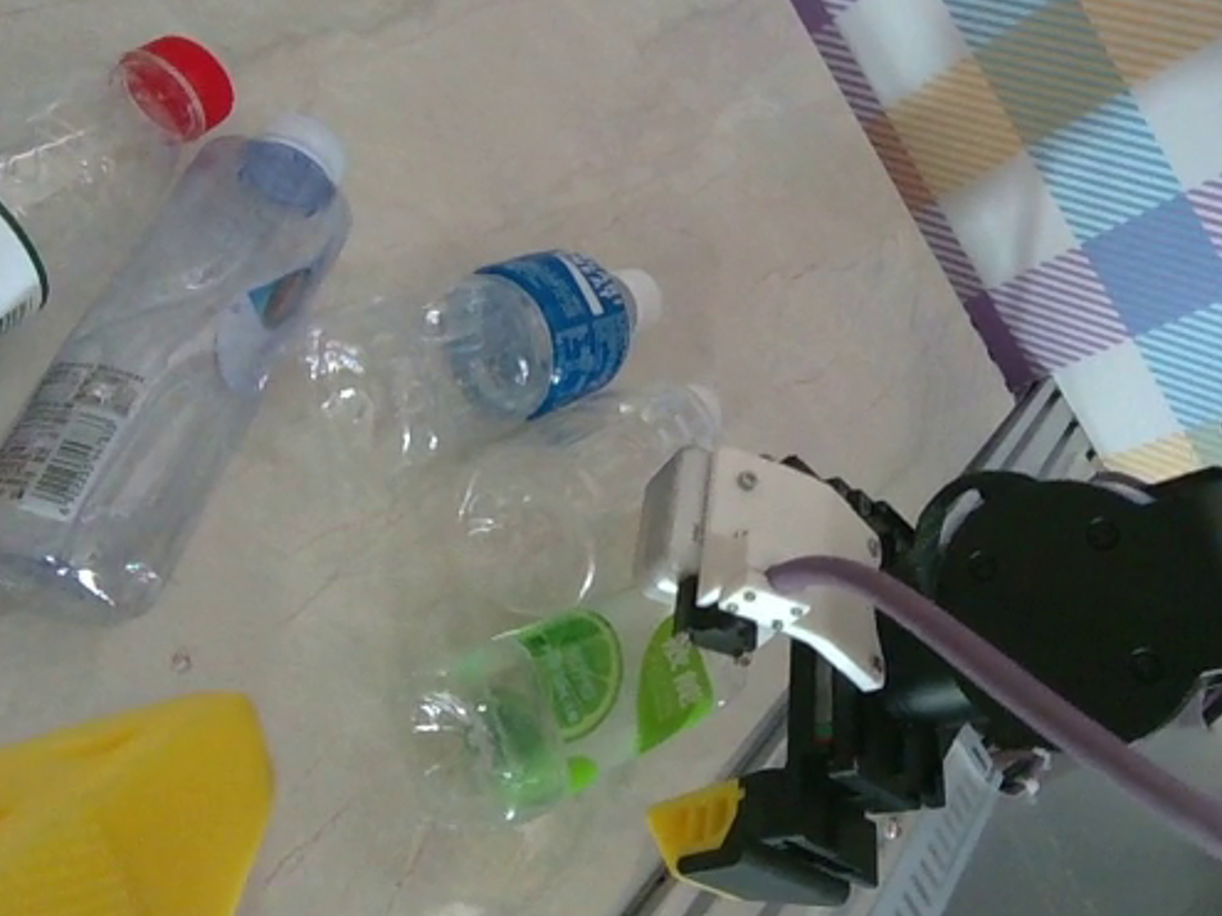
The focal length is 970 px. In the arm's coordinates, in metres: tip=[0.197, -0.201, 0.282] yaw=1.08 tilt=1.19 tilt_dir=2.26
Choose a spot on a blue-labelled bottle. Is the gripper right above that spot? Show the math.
Blue-labelled bottle: pixel (85, 507)
Spot straight below the gripper: (53, 909)
Error right in the image ≈ -0.034 m, after correcting for the viewing angle (in raw pixels, the point is right of the landing spot)
Error up in the image ≈ 0.086 m
Image right, in the arm's axes = (cos(yaw), sin(yaw)) = (cos(1.08), sin(1.08)) = (0.471, 0.882)
Image up, in the arm's axes = (-sin(yaw), cos(yaw)) = (-0.882, 0.471)
Move = error right * image right + error up * image up = -0.034 * (0.471, 0.882) + 0.086 * (-0.882, 0.471) = (-0.092, 0.011) m
Goal = tip + move = (0.197, -0.201) + (-0.092, 0.011) = (0.105, -0.190) m
Distance to move = sqrt((-0.092)^2 + 0.011^2) = 0.093 m
Lined up (within 0.02 m)? 0.093 >= 0.02, so no
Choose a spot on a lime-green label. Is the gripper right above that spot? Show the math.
Lime-green label: pixel (672, 687)
Spot straight below the gripper: (53, 909)
Error right in the image ≈ 0.161 m
Error up in the image ≈ 0.076 m
Image right, in the arm's axes = (cos(yaw), sin(yaw)) = (cos(1.08), sin(1.08)) = (0.471, 0.882)
Image up, in the arm's axes = (-sin(yaw), cos(yaw)) = (-0.882, 0.471)
Move = error right * image right + error up * image up = 0.161 * (0.471, 0.882) + 0.076 * (-0.882, 0.471) = (0.009, 0.178) m
Goal = tip + move = (0.197, -0.201) + (0.009, 0.178) = (0.206, -0.023) m
Distance to move = sqrt(0.009^2 + 0.178^2) = 0.178 m
Lined up (within 0.02 m)? 0.178 >= 0.02, so no
